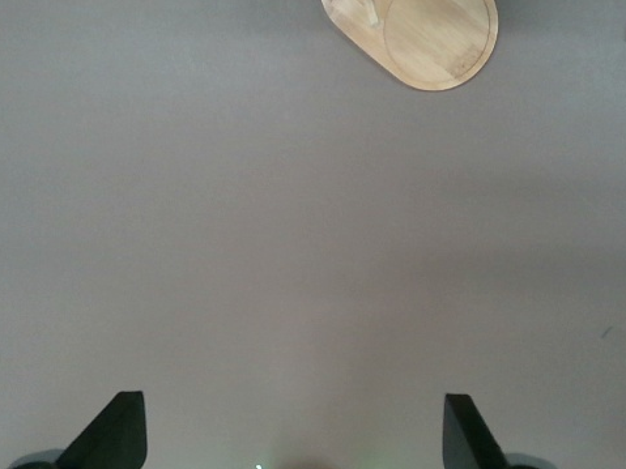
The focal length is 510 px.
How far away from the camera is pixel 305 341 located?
689mm

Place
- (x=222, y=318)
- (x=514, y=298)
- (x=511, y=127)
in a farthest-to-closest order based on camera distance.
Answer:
(x=222, y=318) > (x=514, y=298) > (x=511, y=127)

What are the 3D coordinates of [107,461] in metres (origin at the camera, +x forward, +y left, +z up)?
(0.127, 0.051, -0.057)

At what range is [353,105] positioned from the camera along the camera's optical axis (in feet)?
1.997

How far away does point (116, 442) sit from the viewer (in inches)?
5.19

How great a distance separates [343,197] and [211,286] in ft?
0.702

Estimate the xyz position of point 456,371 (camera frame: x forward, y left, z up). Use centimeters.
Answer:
(68.0, -19.5, -18.6)

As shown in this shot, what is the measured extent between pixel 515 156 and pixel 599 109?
108 millimetres

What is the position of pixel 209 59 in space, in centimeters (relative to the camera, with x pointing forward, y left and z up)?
(61.1, 12.4, 21.1)

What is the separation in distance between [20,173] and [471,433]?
2.295 feet

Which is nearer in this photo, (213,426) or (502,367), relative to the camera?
(502,367)

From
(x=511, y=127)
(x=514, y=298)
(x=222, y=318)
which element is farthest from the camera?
(x=222, y=318)

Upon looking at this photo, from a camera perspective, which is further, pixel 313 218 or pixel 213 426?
pixel 213 426

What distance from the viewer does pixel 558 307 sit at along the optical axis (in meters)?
0.646

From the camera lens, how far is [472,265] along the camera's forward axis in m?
0.643

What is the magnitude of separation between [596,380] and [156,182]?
63.8 cm

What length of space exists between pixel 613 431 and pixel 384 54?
59.1 cm

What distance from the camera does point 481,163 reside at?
61.2cm

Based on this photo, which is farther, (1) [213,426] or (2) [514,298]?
(1) [213,426]

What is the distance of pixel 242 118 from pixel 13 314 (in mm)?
431

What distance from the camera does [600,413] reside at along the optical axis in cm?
67.6

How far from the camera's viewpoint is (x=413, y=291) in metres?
0.658

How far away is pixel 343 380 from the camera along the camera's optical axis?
69.9 cm
